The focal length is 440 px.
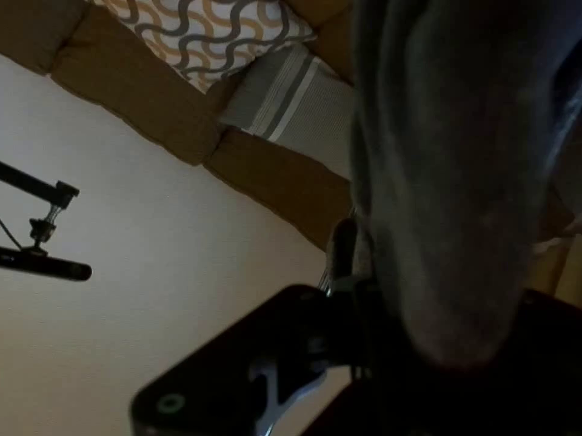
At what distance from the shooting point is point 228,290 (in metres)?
1.753

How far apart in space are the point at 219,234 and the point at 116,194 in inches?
15.57

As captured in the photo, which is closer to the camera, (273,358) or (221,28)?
(273,358)

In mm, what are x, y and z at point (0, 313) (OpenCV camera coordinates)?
(-933, 308, 1471)

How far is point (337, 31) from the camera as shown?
1.240m

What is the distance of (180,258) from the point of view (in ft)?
5.526

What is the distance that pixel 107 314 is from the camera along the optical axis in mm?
1590

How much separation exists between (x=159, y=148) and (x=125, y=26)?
1.459ft

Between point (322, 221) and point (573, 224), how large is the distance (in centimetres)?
86.7

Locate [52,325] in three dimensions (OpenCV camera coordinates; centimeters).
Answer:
(-80.0, 36.2, 152.8)

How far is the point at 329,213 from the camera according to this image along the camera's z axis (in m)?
1.751

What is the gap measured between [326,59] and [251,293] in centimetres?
93.4

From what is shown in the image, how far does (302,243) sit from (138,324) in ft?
2.312

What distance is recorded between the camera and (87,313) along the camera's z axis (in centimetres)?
156.7

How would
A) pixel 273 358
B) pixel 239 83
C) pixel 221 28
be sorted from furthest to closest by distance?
pixel 239 83 > pixel 221 28 > pixel 273 358

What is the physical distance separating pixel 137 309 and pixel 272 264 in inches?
21.08

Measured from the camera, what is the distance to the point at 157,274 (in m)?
1.653

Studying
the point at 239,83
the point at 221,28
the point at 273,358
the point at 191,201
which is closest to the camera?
the point at 273,358

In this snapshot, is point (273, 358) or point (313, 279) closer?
point (273, 358)

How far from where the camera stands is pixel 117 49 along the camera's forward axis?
135.0cm

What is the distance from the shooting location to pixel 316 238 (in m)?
1.809

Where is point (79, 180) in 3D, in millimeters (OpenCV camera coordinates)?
(-716, -126, 1541)

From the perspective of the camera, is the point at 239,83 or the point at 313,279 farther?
the point at 313,279
